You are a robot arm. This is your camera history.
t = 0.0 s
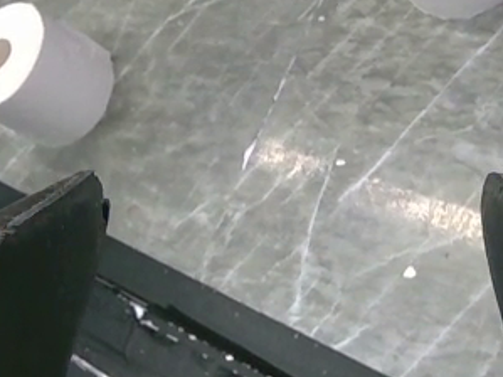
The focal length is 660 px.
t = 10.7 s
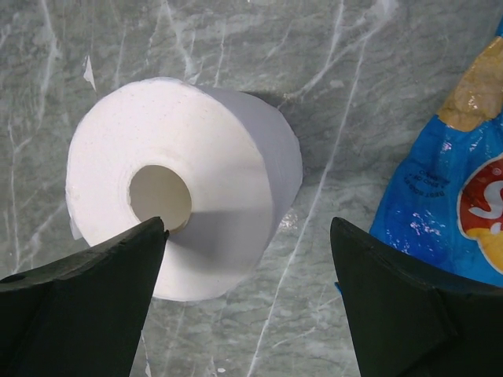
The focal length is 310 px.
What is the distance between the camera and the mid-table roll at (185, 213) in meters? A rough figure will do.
0.15 metres
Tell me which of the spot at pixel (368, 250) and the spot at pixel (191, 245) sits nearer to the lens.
The spot at pixel (368, 250)
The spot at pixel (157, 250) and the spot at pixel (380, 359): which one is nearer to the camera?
The spot at pixel (380, 359)
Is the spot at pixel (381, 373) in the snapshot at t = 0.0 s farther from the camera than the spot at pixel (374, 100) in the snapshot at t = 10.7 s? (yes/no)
Yes
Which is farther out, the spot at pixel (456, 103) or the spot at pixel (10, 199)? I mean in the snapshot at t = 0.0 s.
The spot at pixel (10, 199)
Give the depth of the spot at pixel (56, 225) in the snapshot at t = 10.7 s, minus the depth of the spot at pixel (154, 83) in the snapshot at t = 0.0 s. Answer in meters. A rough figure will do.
-0.35 metres
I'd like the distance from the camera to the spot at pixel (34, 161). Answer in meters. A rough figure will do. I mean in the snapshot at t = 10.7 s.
0.30 metres
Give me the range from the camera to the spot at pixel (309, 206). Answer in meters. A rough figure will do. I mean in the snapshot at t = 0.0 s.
0.54 metres
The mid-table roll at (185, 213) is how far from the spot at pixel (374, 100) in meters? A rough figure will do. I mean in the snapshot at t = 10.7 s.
0.14 metres
